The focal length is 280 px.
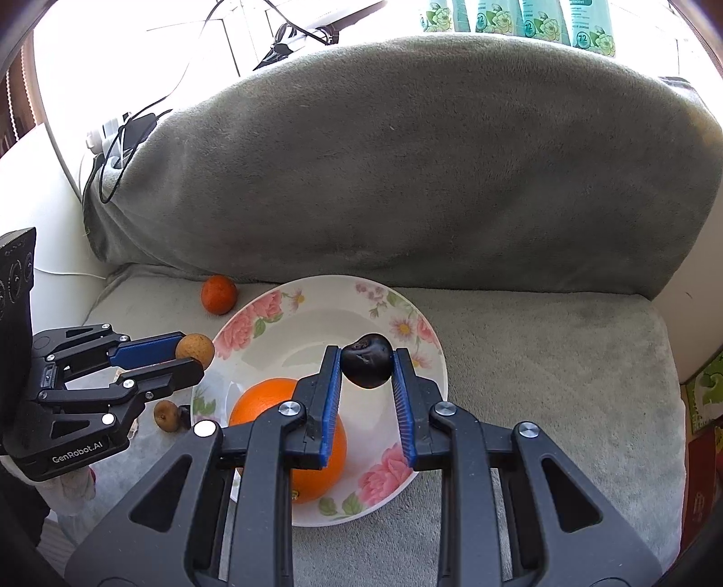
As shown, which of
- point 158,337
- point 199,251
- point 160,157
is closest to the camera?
point 158,337

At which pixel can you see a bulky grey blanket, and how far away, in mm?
(452,171), 152 mm

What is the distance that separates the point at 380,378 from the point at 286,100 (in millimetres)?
163

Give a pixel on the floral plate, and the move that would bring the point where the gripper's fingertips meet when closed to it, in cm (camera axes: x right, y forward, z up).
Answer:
(420, 325), offset (3.5, 4.6, 1.1)

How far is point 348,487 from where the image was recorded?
12.2 centimetres

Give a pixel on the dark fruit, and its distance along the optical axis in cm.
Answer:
[367, 367], 10.9 cm

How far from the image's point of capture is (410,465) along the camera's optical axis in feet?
0.22

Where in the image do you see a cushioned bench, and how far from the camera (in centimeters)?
(564,361), 15.7 centimeters

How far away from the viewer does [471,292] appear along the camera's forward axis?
0.22m

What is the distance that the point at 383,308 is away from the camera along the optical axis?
19.7 cm

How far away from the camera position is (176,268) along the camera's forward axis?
337 millimetres

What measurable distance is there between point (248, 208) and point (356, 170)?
0.10 metres

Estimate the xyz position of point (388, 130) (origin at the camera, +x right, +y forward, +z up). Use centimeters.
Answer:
(1.5, 14.3, 8.9)

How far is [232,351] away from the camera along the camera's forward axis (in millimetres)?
200

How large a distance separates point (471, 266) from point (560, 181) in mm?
97

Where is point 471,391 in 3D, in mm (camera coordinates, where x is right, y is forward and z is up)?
(72, 165, -70)

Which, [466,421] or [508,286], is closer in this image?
[466,421]

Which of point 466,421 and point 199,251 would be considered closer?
point 466,421

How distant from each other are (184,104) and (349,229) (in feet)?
0.59

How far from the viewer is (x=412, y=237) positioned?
0.660ft

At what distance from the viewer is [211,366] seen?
0.19 metres
